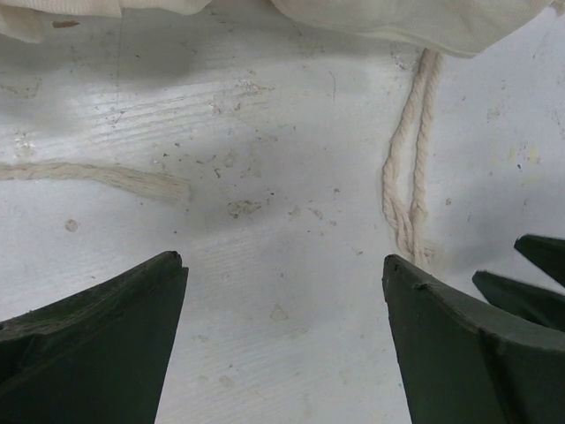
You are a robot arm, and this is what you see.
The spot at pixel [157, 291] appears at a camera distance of 12.1 cm.
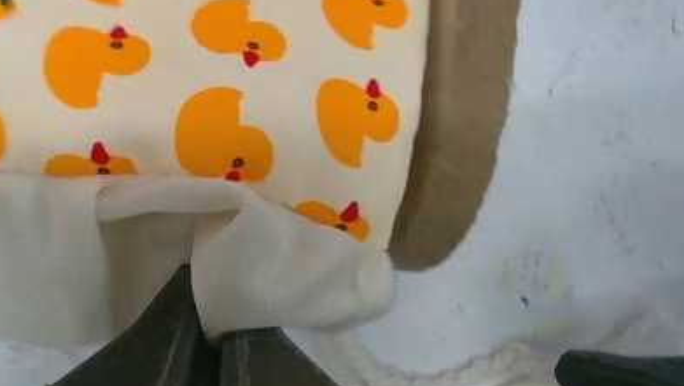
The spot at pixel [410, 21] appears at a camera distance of 13.0 cm.
